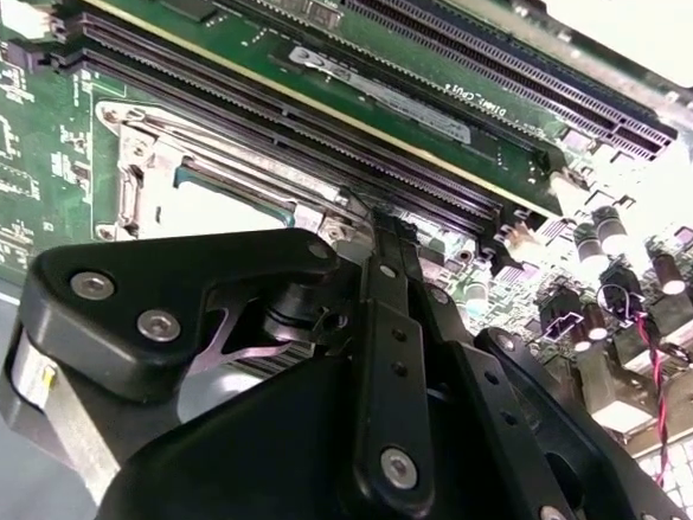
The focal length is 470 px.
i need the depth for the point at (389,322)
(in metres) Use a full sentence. The estimated depth of the point at (389,322) from the camera is 0.092 m.
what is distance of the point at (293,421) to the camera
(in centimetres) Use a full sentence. In camera coordinates, the point at (293,421) has a depth of 7.0 cm.
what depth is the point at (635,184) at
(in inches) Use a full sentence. The estimated depth of the point at (635,184) from the camera is 5.3 in.
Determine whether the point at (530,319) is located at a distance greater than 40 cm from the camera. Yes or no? No.
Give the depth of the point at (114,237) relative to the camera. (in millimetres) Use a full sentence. In camera coordinates, the point at (114,237) has a depth of 188 mm.
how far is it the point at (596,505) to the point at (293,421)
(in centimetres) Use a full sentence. The vector from the point at (596,505) to the point at (293,421) has a length of 5.9 cm.
